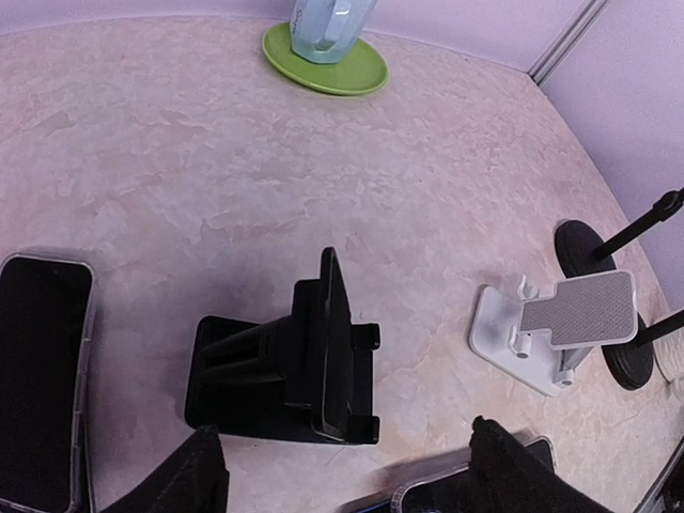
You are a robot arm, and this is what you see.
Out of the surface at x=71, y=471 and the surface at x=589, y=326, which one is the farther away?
the surface at x=589, y=326
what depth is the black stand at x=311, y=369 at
around 0.127 meters
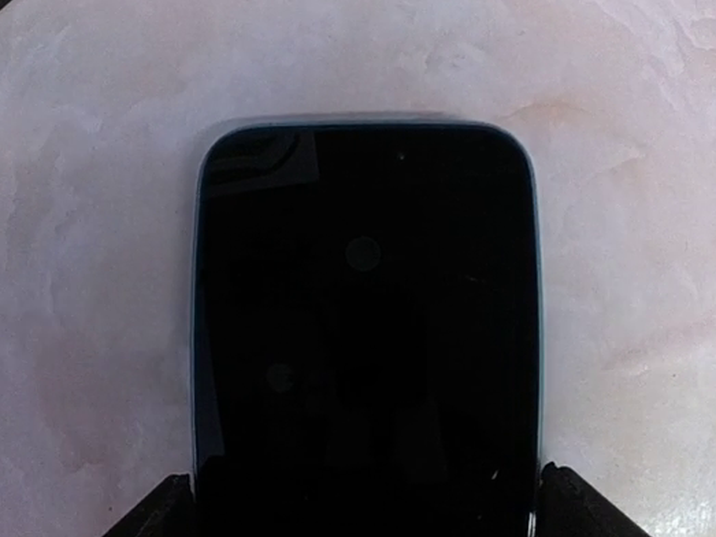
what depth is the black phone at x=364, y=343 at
around 0.100 meters
